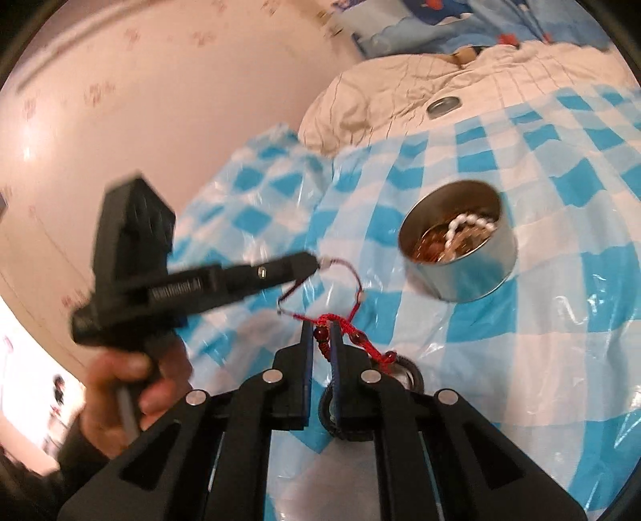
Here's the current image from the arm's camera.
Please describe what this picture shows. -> A black hand-held gripper holds a red beaded cord above a blue and white checked plastic sheet, on which an open metal tin containing beads rests.
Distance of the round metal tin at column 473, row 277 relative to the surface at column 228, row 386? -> Roughly 28.6 cm.
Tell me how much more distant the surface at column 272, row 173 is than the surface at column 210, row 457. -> Just about 45.2 cm.
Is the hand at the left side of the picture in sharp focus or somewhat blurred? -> Somewhat blurred
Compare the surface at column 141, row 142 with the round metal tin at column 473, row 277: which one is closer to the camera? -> It's the round metal tin at column 473, row 277.
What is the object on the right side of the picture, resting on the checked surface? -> An open metal tin containing beads
